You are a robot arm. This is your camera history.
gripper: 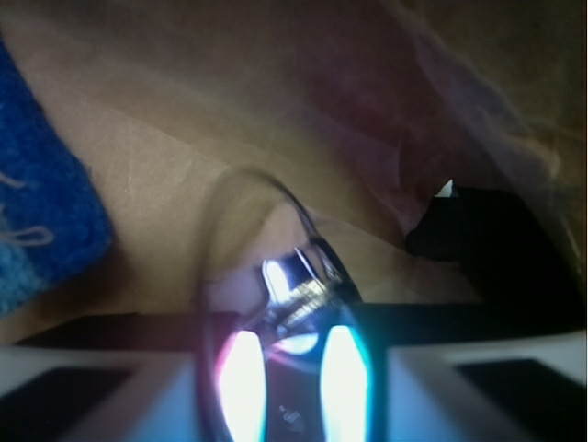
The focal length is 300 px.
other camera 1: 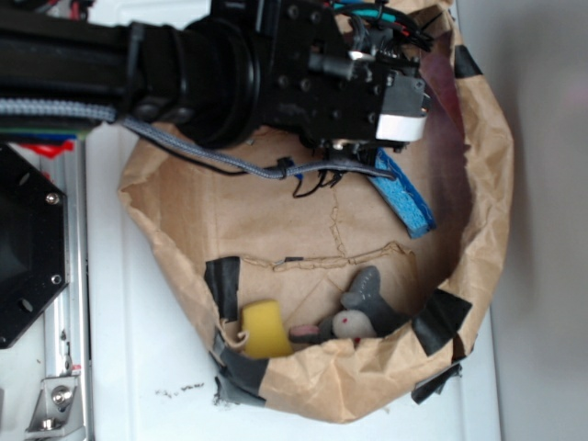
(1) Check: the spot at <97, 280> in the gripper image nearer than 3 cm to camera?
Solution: no
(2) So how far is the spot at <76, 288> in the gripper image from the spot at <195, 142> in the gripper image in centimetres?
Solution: Best guess: 4.0 cm.
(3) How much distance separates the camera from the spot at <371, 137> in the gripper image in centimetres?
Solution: The depth is 8.0 cm.
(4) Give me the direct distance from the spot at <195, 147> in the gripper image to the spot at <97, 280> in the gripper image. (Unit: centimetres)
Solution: I get 3.5 cm.
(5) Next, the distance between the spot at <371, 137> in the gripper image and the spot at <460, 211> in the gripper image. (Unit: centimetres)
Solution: 3.1 cm
